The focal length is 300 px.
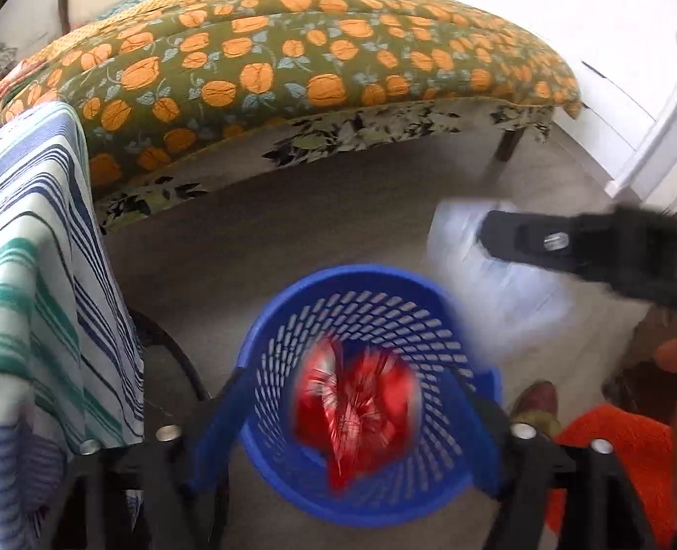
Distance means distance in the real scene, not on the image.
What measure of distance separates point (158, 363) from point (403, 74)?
627mm

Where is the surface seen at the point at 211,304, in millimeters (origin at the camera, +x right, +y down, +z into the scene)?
(-247, 55, 546)

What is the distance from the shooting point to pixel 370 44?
0.337 meters

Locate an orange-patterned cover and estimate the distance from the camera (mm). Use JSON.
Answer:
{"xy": [298, 67], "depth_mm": 311}

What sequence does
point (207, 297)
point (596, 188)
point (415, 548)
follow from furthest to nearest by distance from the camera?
point (596, 188)
point (207, 297)
point (415, 548)

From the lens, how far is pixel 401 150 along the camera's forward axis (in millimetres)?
864

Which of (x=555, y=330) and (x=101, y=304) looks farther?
(x=555, y=330)

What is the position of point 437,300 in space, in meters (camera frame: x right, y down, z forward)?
(0.106, 0.027, 0.310)

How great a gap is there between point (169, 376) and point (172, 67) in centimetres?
48.7

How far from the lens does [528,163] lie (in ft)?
3.141

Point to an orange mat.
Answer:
(641, 457)

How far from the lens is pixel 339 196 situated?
2.373 feet

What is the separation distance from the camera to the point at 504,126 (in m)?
0.707

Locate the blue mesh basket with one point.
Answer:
(373, 302)

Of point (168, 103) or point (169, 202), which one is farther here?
point (169, 202)

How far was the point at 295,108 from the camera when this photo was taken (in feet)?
1.100

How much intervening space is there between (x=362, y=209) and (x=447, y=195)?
0.259 metres

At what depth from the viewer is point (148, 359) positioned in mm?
468

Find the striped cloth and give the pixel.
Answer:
(19, 273)

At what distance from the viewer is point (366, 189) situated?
748 millimetres

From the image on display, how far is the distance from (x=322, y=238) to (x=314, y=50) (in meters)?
0.400

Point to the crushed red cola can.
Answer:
(356, 404)
